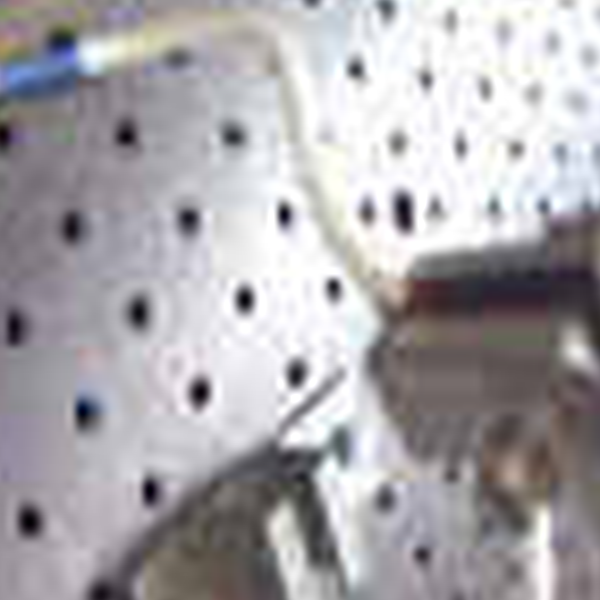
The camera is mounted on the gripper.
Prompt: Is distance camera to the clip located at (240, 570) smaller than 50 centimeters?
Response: Yes

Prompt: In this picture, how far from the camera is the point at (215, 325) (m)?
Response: 0.240 meters

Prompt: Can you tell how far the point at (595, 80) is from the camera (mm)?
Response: 386 millimeters

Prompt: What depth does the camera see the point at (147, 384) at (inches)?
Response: 8.8 inches

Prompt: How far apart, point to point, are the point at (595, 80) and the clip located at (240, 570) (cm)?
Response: 25.3 centimeters

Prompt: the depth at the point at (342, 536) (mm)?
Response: 232 millimeters

